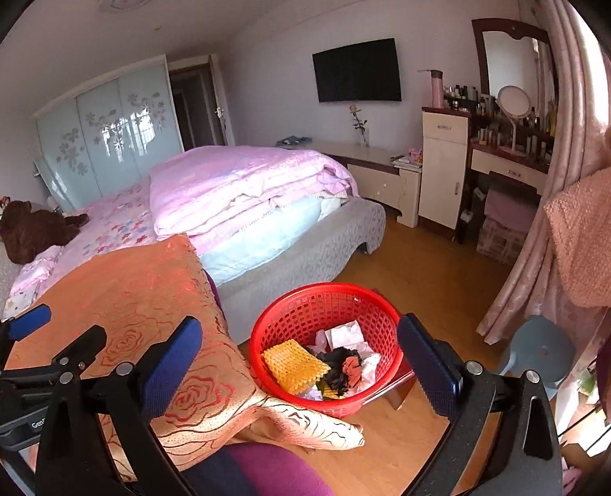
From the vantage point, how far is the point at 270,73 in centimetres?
242.2

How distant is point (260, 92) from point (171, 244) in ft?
10.208

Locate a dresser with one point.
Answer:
(506, 161)

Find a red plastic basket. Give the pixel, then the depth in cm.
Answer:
(326, 307), 39.9 cm

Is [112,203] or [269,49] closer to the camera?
[112,203]

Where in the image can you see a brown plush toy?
[29,228]

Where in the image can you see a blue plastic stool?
(538, 355)

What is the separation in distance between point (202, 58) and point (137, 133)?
1.657m

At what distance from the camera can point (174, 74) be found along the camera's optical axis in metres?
2.781

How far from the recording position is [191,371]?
0.714 feet

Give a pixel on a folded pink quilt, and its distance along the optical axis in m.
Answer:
[242,185], 0.859 m

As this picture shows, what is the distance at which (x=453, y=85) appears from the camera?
3.649ft

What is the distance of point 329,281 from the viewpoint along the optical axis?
1.131m

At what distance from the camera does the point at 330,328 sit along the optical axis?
418 mm

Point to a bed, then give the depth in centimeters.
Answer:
(309, 244), 100.8 centimeters

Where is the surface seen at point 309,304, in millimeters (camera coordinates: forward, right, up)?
(392, 7, -92)

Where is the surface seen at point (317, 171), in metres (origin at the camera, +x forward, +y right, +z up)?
(1.029, 0.053, 0.334)

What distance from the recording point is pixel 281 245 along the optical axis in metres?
0.973

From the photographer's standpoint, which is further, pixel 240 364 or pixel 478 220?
pixel 478 220

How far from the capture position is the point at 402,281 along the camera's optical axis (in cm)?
112.0

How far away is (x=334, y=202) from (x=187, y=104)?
3.710 metres

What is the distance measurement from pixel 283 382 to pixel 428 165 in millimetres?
1380

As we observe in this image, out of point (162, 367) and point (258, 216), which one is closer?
point (162, 367)
